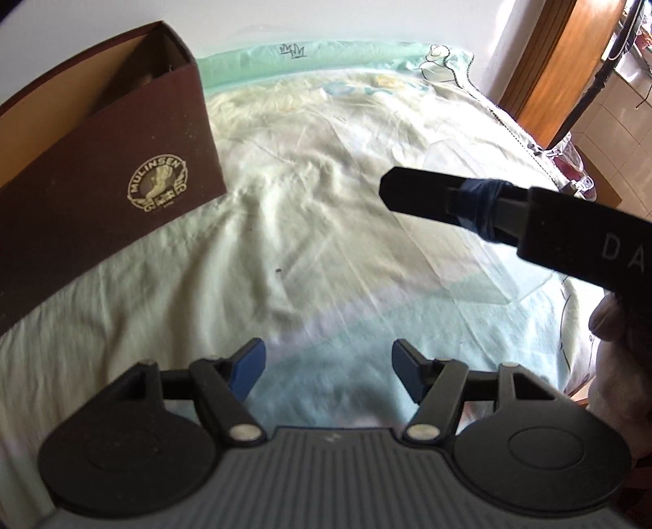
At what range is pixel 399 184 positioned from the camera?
11.0cm

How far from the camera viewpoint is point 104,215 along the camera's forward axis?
5.85 inches

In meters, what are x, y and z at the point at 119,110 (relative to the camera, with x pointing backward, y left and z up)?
(-0.107, 0.108, 0.080)

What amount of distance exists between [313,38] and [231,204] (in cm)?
26.4

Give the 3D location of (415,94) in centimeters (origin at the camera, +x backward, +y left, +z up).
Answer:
(-34.4, -10.6, 23.3)

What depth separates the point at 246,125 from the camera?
0.881ft

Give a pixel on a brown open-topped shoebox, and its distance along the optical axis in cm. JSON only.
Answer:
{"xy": [102, 191], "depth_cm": 13.4}

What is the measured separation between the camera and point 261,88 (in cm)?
31.0

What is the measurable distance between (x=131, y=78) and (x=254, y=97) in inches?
5.94

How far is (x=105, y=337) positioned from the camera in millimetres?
158

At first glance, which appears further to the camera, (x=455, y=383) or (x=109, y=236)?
(x=109, y=236)

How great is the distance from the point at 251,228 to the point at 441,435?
0.19 metres

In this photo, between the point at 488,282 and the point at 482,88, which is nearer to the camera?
the point at 488,282

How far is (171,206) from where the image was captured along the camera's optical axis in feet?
0.62

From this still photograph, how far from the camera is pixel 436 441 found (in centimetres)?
5.6

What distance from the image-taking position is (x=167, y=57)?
222mm

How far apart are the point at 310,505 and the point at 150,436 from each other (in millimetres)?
39

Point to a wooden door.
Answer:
(562, 61)

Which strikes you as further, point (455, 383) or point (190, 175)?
point (190, 175)
